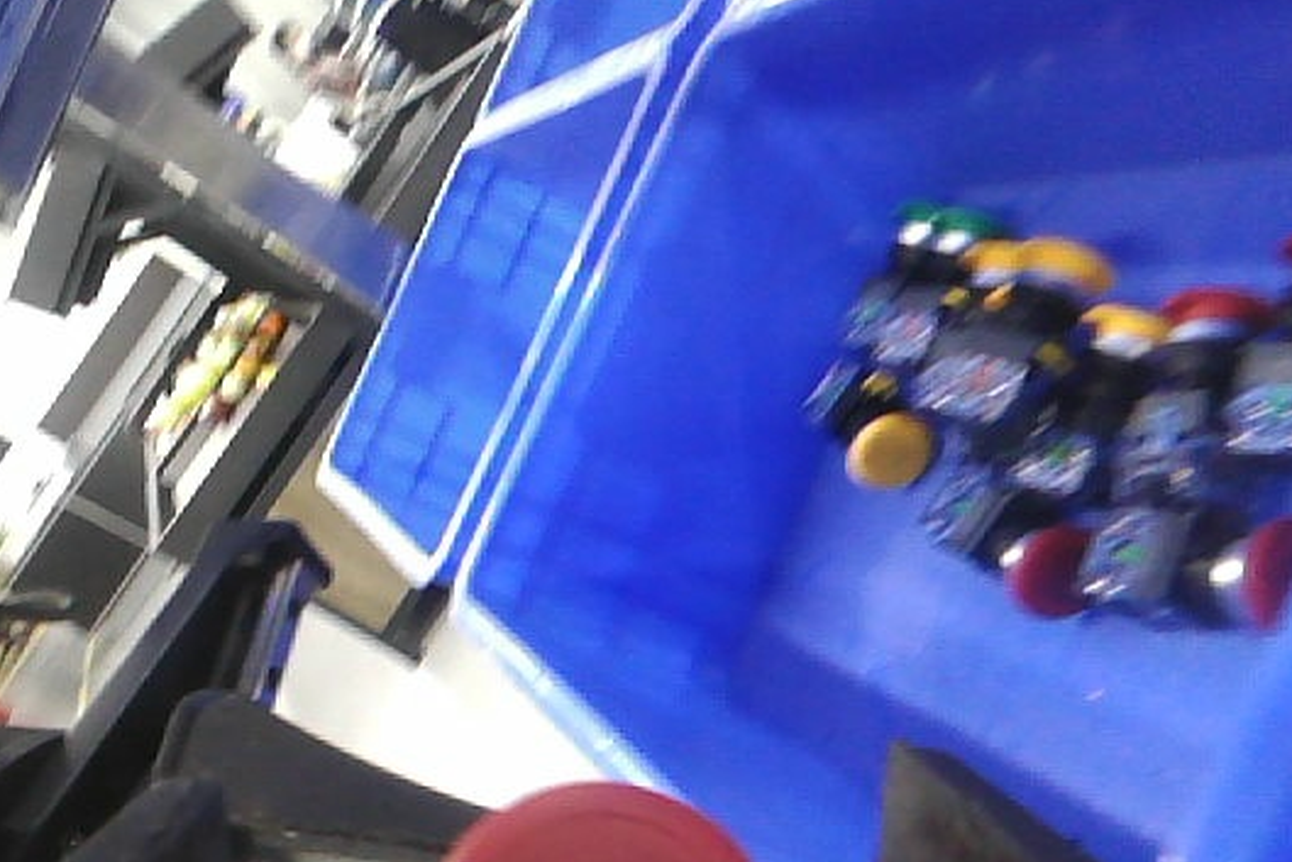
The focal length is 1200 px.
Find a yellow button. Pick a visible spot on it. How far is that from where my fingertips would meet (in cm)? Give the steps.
Where the fingertips would meet: at (558, 853), depth ~ 11.7 cm
Yellow button: at (890, 452), depth ~ 56.2 cm
Ahead = object depth - fingertip depth = 56.2 - 11.7 = 44.5 cm
Right of the fingertips ~ 16.6 cm
Down from the fingertips ~ -6.5 cm
Distance = sqrt(ahead**2 + right**2 + down**2) = sqrt(44.5**2 + 16.6**2 + (-6.5)**2) = 47.9 cm
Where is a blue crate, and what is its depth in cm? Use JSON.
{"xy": [733, 619], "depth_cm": 64.1}
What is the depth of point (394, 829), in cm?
18.1
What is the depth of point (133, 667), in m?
0.205
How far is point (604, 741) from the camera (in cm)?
41.8
